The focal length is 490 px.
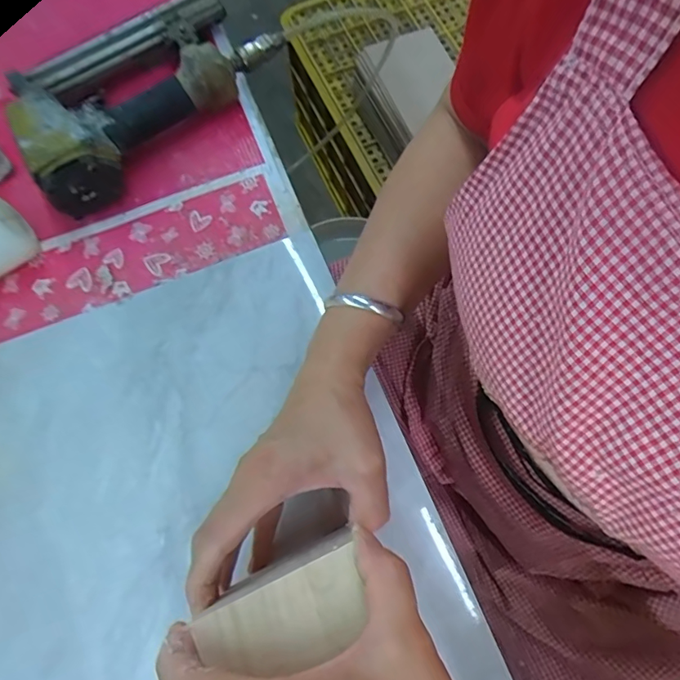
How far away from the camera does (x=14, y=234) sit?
1.324 feet

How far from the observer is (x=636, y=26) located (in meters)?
0.156

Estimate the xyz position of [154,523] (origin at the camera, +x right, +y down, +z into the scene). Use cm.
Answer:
(-13.2, 13.1, 36.1)

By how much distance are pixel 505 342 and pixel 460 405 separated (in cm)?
19.7

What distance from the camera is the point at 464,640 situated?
33.5cm

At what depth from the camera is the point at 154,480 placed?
1.219 ft

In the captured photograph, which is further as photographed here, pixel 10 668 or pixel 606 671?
pixel 606 671

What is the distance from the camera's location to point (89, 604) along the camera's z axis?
346 millimetres

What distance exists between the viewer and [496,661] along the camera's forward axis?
0.332 meters

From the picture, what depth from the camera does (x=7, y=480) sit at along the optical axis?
0.379 meters

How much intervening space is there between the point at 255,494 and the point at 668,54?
0.865 ft

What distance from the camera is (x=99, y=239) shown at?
1.478 feet

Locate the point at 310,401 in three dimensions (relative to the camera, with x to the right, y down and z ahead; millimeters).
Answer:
(-18, 38, 307)

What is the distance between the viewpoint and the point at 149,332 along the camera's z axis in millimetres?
401

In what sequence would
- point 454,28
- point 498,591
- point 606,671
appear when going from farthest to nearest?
point 454,28
point 498,591
point 606,671

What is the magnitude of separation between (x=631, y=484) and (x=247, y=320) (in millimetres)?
296

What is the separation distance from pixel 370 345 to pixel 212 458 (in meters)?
0.149

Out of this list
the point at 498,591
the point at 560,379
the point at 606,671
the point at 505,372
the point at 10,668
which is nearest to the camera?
the point at 560,379

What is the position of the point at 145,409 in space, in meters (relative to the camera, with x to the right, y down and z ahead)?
(-0.150, 0.053, 0.390)

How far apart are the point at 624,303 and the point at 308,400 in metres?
0.188

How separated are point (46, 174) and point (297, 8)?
2.863ft

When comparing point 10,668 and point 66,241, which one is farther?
point 66,241

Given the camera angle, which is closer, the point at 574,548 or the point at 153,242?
the point at 574,548
